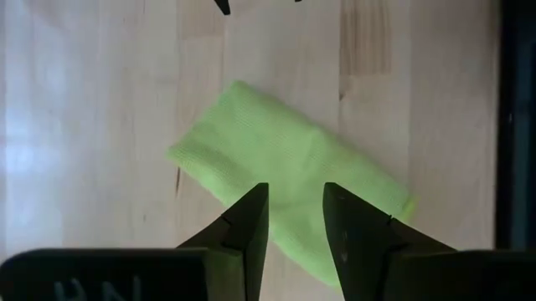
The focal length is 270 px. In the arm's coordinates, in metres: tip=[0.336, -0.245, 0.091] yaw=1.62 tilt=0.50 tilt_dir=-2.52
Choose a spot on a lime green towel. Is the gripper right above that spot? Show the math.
Lime green towel: pixel (252, 143)
Spot straight below the gripper: (319, 187)
Offset right in the picture ≈ -0.049 m
Offset up in the picture ≈ 0.032 m
Picture right, in the arm's axes = (cos(yaw), sin(yaw)) = (cos(1.62), sin(1.62)) = (-0.049, 0.999)
Picture up, in the arm's axes = (-sin(yaw), cos(yaw)) = (-0.999, -0.049)
Move = offset right × picture right + offset up × picture up = -0.049 × (-0.049, 0.999) + 0.032 × (-0.999, -0.049) = (-0.030, -0.051) m
Target = tip + move = (0.336, -0.245) + (-0.030, -0.051) = (0.306, -0.296) m
Distance to move = √((-0.030)² + (-0.051)²) = 0.059 m
Lined up (within 0.02 m)? 0.059 ≥ 0.02, so no
